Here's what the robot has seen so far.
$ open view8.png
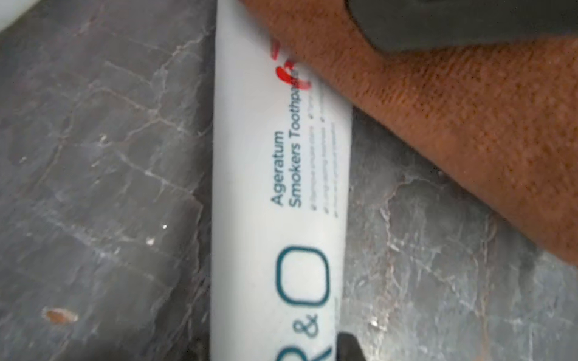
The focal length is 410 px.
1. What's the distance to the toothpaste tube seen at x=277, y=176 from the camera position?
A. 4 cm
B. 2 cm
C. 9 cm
C
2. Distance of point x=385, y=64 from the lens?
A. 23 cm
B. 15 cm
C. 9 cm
C
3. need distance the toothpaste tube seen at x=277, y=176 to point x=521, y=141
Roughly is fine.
5 cm
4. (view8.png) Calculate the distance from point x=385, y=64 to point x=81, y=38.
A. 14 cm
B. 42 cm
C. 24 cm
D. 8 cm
D
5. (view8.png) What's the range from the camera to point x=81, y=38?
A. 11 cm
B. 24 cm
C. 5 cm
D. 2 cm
A
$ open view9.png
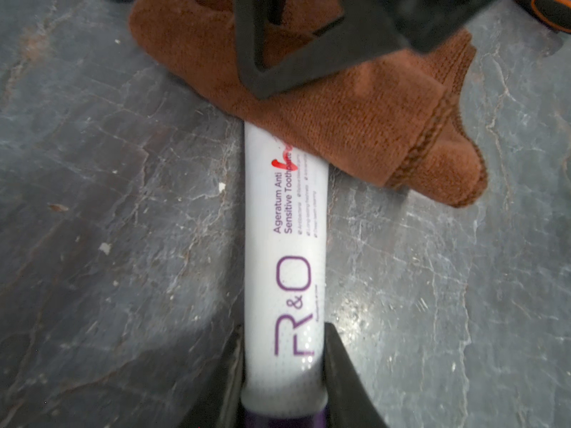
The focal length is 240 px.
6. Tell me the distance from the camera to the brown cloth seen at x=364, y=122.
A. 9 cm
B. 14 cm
A
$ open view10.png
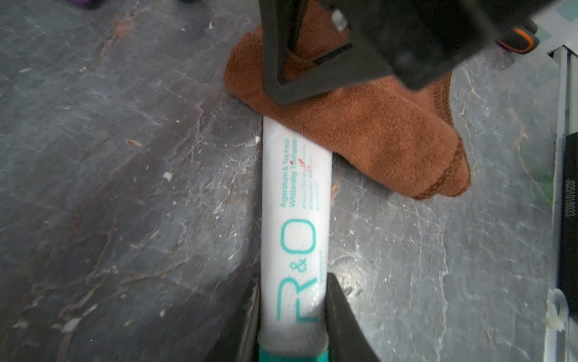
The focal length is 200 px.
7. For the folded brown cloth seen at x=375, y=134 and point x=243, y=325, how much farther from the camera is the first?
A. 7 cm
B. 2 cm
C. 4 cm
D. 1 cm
C
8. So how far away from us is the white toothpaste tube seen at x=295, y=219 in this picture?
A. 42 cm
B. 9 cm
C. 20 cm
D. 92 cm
B
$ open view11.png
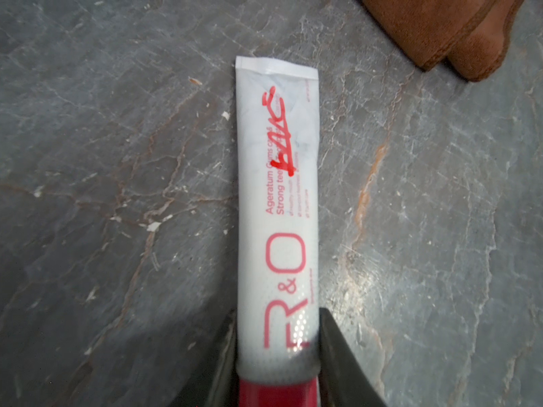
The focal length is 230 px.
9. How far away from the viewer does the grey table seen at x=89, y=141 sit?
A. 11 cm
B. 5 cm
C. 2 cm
A
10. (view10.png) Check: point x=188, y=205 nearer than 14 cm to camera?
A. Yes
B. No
A
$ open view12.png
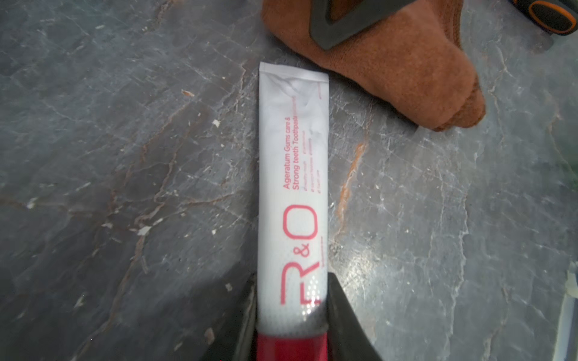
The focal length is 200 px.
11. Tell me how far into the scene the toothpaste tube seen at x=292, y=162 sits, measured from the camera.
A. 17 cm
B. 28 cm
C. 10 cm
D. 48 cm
C
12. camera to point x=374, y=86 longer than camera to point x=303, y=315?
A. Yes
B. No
A
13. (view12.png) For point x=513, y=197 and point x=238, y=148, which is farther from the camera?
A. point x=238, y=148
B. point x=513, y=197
B
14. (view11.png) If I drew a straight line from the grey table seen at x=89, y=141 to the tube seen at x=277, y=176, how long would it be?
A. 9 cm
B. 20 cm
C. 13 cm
A
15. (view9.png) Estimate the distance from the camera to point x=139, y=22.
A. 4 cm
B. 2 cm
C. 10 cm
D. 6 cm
C
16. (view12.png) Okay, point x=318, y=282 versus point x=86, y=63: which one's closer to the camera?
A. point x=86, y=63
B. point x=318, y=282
B
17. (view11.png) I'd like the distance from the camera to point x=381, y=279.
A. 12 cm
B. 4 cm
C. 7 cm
A
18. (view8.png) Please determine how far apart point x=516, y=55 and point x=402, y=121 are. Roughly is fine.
3 cm
